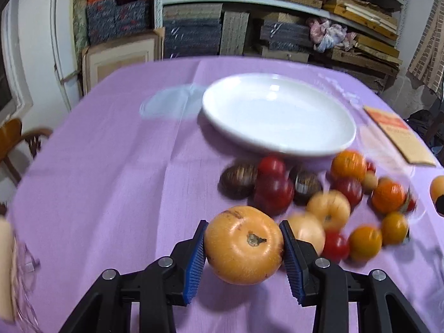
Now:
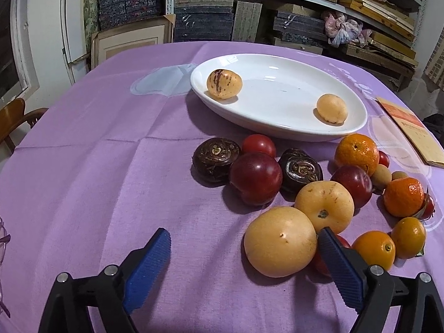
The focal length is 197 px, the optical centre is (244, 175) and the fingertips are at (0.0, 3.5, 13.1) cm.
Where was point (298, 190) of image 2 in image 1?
[307, 200]
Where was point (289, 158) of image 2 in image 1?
[297, 175]
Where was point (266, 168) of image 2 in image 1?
[282, 186]
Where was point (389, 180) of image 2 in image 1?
[376, 184]
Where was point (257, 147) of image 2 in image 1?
[271, 168]
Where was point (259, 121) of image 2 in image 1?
[271, 147]
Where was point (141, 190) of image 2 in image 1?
[178, 207]
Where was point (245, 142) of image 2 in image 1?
[261, 164]
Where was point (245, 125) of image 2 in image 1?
[258, 149]
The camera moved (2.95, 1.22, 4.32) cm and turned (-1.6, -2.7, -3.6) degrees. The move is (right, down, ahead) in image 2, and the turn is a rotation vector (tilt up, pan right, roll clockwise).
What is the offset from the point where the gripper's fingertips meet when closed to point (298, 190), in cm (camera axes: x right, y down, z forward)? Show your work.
Match in image 1: (307, 200)
Lens distortion: too large to triangulate
Estimated depth ≈ 15.6 cm
Right of the camera = (x - centre x) · depth / focal length = (298 - 244) · 15.6 / 197 = 4.3 cm
Down from the camera = (y - centre y) · depth / focal length = (190 - 175) · 15.6 / 197 = 1.2 cm
From the fingertips = (right, down, depth) - fingertips = (4.3, 1.2, 15.6) - (0.0, 3.5, 13.1) = (4.3, -2.3, 2.5) cm
Would closing now pinch that exact spot? no
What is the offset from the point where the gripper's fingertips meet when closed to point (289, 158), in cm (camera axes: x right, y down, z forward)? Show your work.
Match in image 1: (297, 175)
Lens distortion: small
With the camera's turn undone = (297, 175) rotated by (1.6, 2.7, 3.6) degrees = (307, 173)
Parallax in x = 307 - 289 = 18 px
Pixels from centre = 307 - 244 = 63 px
Depth = (focal length · move right - pixels from centre · move ahead) / parallax = (197 · 2.95 - 63 · 4.32) / 18 = (581.15 - 272.16) / 18 = 308.99 / 18 = 17.2 cm
Right of the camera = (x - centre x) · depth / focal length = (289 - 244) · 17.2 / 197 = 3.9 cm
Down from the camera = (y - centre y) · depth / focal length = (158 - 175) · 17.2 / 197 = -1.5 cm
From the fingertips = (right, down, depth) - fingertips = (3.9, -1.5, 17.2) - (0.0, 3.5, 13.1) = (3.9, -5.0, 4.1) cm
Would closing now pinch that exact spot? no
